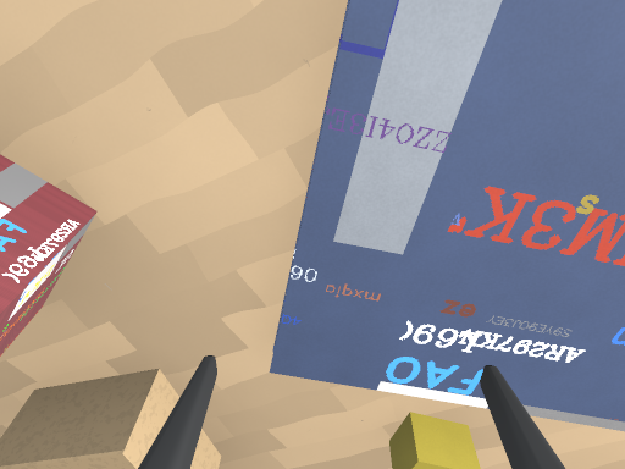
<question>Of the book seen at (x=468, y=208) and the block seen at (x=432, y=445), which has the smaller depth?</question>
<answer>the book</answer>
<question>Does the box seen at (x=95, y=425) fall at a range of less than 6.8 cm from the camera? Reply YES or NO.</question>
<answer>NO</answer>
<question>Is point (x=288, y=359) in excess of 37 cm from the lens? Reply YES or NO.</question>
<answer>NO</answer>
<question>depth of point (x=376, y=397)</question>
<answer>18.4 cm</answer>
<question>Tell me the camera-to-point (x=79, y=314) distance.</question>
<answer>16.4 cm</answer>
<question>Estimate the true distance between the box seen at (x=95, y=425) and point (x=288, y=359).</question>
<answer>7.9 cm</answer>
